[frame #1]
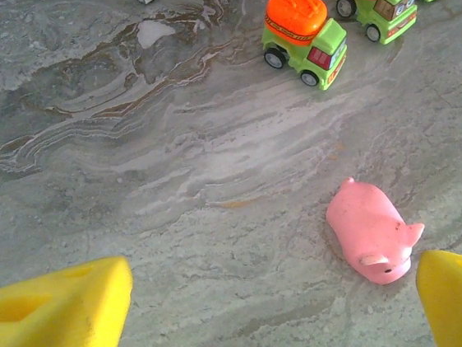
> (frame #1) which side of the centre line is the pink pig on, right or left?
right
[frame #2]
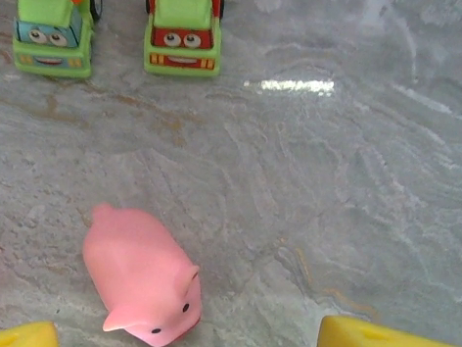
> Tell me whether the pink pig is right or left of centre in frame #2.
left
